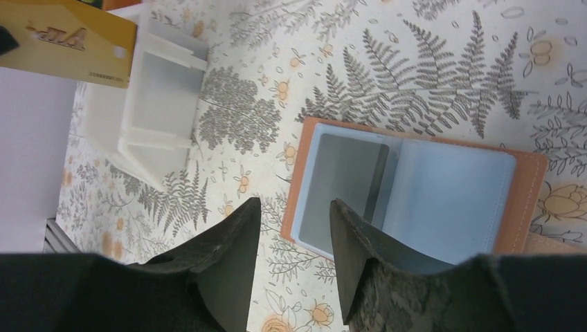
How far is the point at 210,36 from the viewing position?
1.115ft

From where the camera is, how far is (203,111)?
33.9cm

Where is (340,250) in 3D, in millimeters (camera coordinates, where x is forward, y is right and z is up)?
(112, 17, -30)

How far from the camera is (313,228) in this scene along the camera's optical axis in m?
0.23

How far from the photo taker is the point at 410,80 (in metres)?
0.20

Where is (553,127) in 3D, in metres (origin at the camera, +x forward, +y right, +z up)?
(0.157, 0.136, 0.022)

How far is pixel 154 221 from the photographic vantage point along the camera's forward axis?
0.39 m

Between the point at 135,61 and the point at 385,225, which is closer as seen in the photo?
the point at 385,225

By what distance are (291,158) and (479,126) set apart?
0.465 ft

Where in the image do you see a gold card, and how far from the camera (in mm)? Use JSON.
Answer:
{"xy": [65, 41], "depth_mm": 207}

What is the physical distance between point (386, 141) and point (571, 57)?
0.10m

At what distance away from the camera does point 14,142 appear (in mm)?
581

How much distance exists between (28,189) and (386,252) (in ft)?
2.61

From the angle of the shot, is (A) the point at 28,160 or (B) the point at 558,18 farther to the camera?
(A) the point at 28,160

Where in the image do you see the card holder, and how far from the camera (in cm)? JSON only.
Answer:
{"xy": [530, 187], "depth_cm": 15.2}

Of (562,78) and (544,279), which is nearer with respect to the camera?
(544,279)

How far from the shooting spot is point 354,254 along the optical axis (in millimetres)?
86

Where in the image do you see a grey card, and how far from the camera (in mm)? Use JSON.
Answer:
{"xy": [346, 183], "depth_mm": 214}

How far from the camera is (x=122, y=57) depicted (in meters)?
0.24

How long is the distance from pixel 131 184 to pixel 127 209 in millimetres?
38
